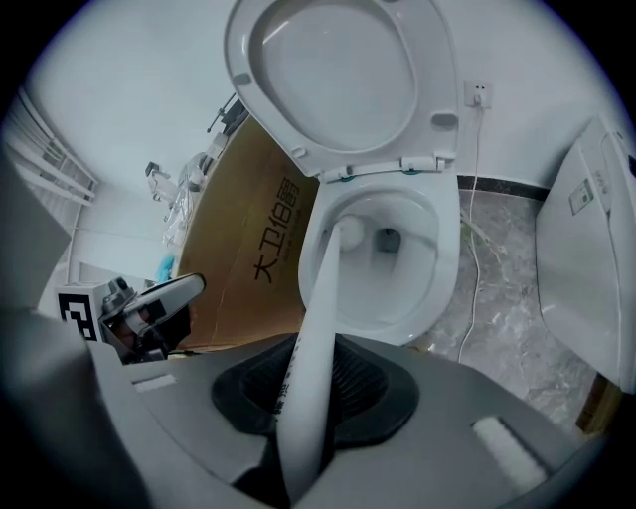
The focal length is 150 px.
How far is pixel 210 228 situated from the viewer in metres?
0.308

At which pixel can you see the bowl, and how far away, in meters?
[416,289], 0.287 meters

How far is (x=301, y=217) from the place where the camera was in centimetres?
54.0

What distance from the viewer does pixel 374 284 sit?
1.425 ft

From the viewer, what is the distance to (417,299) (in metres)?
0.252

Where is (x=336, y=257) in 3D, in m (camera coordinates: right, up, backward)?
(0.022, -0.001, -0.176)

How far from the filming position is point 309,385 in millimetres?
65

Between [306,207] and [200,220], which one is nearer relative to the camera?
[200,220]

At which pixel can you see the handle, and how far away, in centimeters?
[312, 328], 9.1 centimeters

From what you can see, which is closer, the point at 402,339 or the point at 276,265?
the point at 402,339

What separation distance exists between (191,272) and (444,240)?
52.6cm

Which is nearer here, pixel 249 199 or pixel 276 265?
pixel 249 199

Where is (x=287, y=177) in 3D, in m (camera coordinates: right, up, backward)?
(-0.101, 0.267, -0.466)

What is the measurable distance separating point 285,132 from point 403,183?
11.30 inches

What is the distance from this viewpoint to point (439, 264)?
0.223 meters

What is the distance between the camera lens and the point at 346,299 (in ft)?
1.340

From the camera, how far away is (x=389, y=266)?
457mm

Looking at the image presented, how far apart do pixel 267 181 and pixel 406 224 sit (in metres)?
0.428

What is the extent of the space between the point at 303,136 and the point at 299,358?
0.368 m
